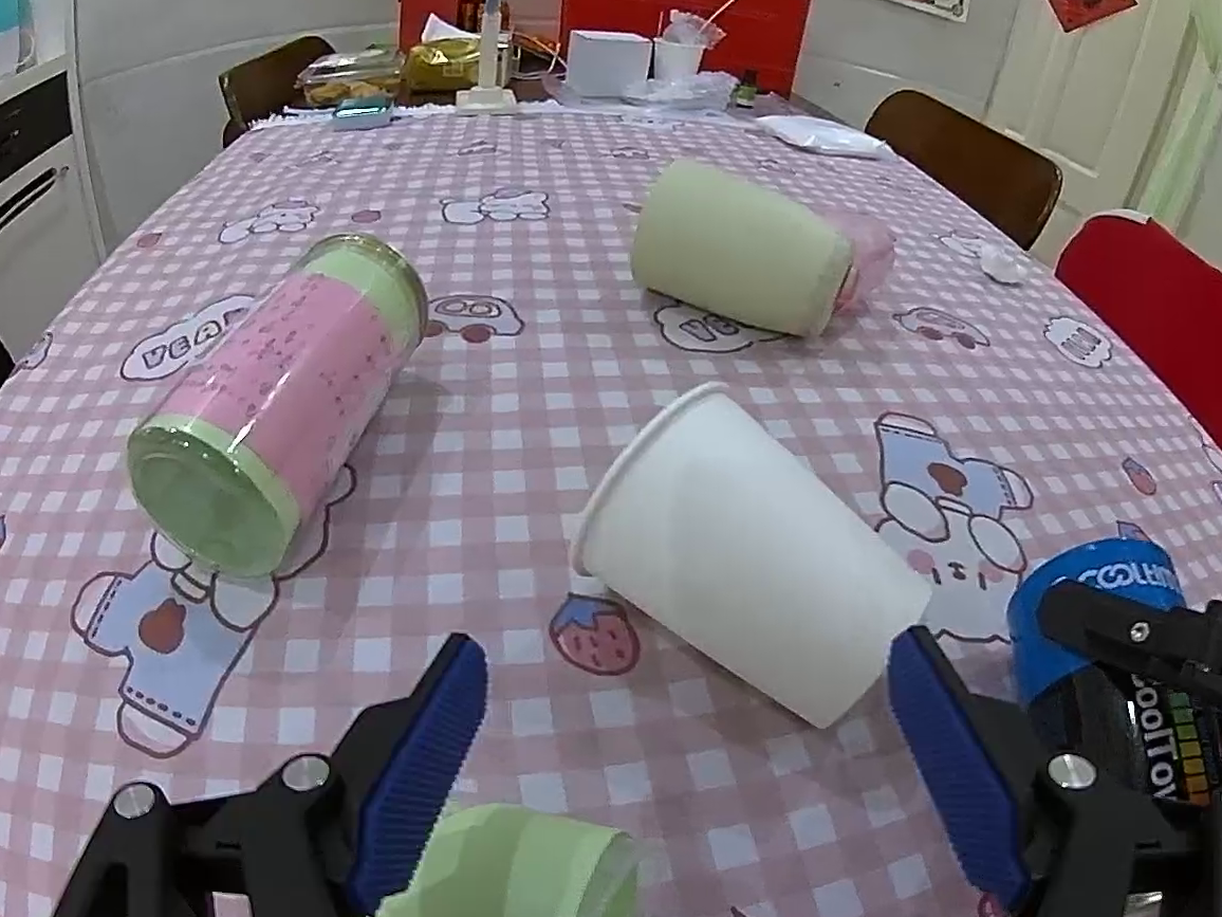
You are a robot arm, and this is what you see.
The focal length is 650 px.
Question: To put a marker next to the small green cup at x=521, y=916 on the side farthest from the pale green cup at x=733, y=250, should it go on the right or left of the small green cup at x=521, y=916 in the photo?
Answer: left

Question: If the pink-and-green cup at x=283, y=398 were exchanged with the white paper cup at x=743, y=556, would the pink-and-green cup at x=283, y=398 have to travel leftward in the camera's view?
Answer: no

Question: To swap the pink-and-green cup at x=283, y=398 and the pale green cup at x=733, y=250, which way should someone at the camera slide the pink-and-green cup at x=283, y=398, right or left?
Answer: right

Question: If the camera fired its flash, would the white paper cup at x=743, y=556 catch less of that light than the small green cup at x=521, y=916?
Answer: yes

